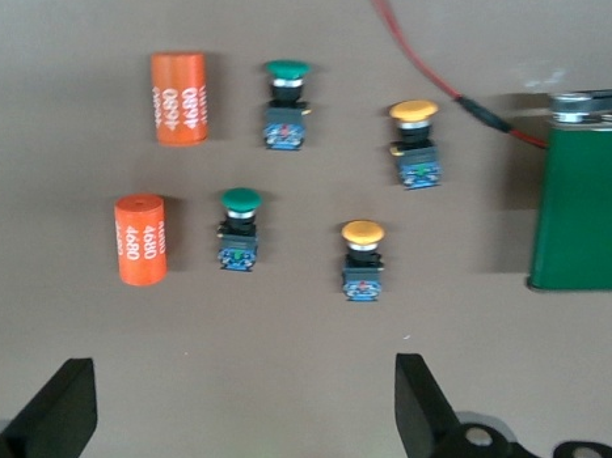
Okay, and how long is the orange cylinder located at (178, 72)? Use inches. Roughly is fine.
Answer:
About 3 in.
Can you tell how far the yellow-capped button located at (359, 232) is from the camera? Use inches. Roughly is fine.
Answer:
About 19 in.
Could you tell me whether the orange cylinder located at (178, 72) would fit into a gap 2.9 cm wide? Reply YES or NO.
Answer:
NO
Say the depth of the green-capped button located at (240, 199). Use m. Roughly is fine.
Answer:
That's 0.49 m.
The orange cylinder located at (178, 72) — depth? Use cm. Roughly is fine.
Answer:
Somewhere near 44 cm.
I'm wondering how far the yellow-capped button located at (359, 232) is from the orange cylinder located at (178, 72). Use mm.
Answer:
Looks like 225 mm.
